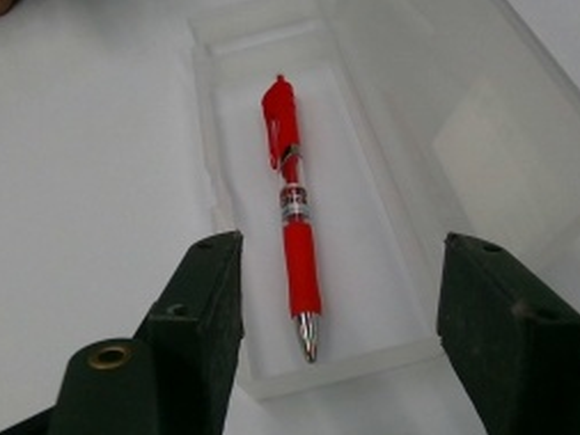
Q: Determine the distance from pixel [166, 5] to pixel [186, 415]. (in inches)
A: 12
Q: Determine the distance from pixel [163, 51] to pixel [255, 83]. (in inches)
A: 3
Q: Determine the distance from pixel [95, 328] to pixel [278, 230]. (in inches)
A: 3
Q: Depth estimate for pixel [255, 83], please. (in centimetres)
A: 27
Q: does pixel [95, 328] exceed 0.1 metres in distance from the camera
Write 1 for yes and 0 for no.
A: 1
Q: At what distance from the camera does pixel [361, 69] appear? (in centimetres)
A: 25
